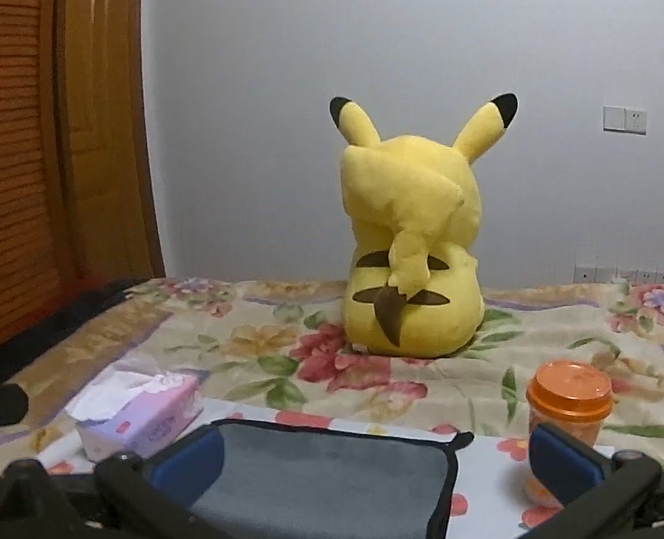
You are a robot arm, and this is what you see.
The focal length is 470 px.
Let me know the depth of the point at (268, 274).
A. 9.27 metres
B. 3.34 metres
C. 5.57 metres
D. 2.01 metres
D
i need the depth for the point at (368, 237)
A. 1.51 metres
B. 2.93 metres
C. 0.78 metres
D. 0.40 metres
C
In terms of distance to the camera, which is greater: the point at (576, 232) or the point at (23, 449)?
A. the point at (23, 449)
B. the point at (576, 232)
B
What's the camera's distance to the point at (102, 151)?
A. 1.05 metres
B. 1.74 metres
B
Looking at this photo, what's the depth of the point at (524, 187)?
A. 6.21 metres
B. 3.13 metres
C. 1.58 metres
C
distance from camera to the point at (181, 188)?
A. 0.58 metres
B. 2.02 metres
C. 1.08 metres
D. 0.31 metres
B
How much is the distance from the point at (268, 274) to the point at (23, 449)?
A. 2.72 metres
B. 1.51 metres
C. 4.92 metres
B
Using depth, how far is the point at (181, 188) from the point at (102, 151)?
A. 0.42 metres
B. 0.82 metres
A
